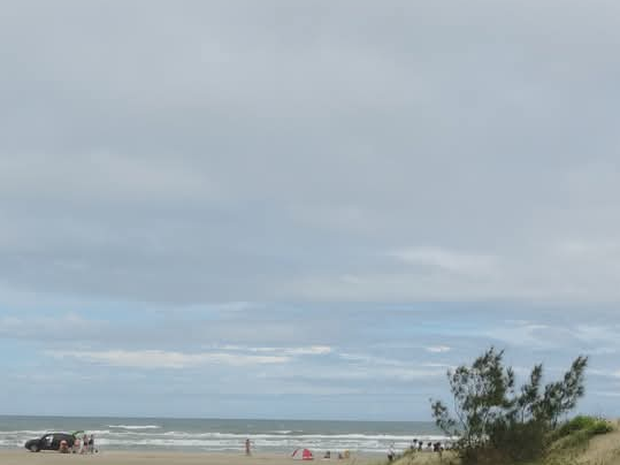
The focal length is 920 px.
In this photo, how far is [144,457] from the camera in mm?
44430

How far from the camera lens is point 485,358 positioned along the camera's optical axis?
2085 cm

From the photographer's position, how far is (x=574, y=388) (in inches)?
836

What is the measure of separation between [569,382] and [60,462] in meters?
24.6

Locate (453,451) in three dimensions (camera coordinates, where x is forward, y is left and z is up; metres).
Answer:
(21.44, -3.33, -5.12)

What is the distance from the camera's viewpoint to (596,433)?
69.4 feet

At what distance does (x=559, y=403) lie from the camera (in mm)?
20775

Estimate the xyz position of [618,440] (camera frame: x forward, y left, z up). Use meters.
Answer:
(19.80, -6.50, -4.42)

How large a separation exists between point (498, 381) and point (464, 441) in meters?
1.52

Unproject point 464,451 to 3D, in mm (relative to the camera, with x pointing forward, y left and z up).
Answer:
(20229, -3369, -4822)

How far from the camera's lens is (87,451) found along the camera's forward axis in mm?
47272

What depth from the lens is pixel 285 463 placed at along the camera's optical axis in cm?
4367

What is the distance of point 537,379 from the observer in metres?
20.7

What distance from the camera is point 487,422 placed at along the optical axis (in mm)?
20055
